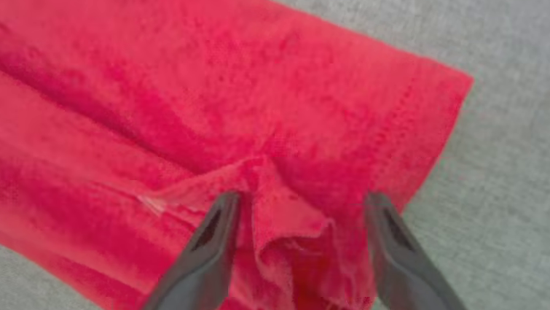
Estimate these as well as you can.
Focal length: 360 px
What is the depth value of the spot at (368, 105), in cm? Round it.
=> roughly 12 cm
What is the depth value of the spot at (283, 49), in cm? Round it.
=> roughly 13 cm
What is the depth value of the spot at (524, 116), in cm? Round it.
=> roughly 12 cm
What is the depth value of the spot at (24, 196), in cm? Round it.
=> roughly 14 cm
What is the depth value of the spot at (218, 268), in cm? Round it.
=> roughly 8 cm
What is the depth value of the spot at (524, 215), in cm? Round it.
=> roughly 11 cm
